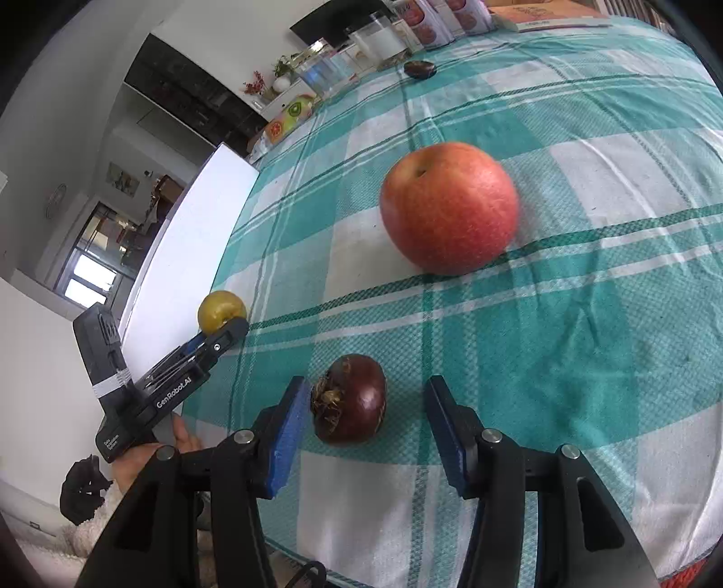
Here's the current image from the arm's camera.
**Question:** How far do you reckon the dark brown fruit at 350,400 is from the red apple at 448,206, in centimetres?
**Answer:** I get 8.8cm.

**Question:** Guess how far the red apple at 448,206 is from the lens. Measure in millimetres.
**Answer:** Roughly 99mm from the viewpoint.

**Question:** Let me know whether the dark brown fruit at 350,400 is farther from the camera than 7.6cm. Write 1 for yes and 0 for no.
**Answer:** 1

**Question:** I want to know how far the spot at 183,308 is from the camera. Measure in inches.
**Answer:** The spot at 183,308 sits about 12.4in away.

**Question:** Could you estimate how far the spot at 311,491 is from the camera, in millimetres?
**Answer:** It's 137mm away.

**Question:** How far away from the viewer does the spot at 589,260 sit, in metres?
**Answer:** Around 0.099m.

